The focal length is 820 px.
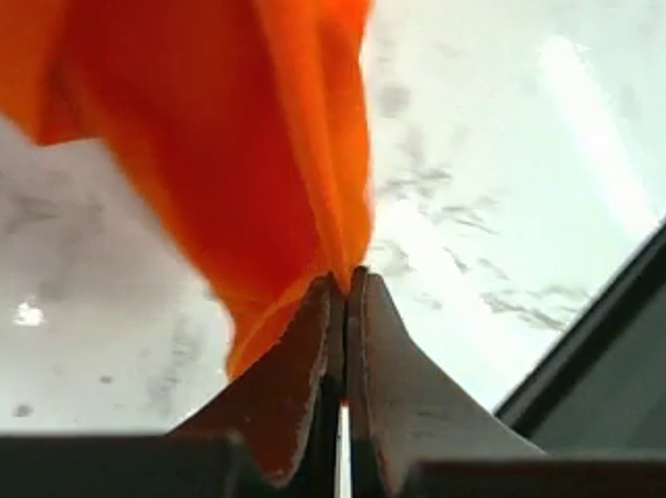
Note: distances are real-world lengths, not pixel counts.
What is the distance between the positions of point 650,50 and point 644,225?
91 mm

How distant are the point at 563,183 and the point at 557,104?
0.126 ft

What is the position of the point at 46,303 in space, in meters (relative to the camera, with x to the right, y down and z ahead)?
(-0.089, 0.017, 0.258)

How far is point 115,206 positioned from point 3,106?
0.05 metres

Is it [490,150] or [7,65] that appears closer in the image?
[7,65]

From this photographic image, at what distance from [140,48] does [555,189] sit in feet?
0.67

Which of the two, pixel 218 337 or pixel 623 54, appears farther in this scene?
pixel 623 54

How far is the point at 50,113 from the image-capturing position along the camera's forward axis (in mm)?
229

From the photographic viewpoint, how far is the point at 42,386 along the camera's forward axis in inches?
10.57

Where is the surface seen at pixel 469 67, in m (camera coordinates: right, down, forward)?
(0.053, -0.070, 0.307)

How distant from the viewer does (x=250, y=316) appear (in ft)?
0.89

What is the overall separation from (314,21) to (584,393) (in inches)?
10.55

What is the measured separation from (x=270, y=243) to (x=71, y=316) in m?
0.07

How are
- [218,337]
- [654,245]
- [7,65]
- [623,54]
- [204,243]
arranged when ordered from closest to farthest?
1. [7,65]
2. [204,243]
3. [218,337]
4. [623,54]
5. [654,245]

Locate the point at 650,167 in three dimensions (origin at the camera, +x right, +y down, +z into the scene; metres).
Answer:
(0.153, -0.040, 0.387)

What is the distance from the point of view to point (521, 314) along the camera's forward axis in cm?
37.8

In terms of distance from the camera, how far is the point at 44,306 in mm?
258

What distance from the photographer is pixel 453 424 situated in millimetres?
84

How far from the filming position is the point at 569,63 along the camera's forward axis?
33.4 cm

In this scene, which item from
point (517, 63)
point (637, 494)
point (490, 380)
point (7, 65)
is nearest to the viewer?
point (637, 494)

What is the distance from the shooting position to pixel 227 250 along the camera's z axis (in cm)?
25.5

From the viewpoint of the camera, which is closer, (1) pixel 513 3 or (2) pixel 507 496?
(2) pixel 507 496

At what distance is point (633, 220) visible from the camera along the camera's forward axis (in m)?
0.40
